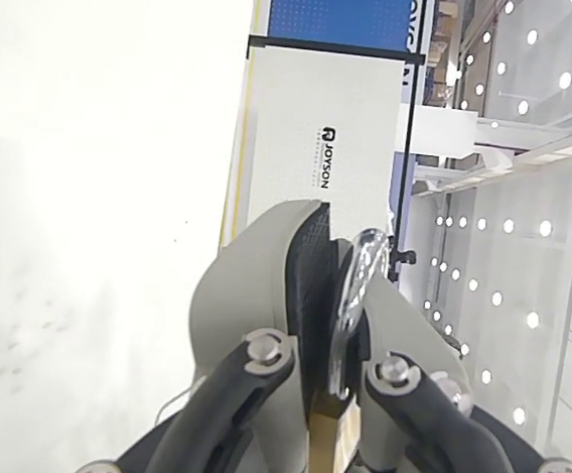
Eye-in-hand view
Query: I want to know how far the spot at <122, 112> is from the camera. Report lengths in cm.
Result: 36 cm
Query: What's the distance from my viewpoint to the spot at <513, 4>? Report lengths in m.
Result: 9.63 m
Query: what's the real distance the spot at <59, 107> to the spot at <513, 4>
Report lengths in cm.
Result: 1157 cm
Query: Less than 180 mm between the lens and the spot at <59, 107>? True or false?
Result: false
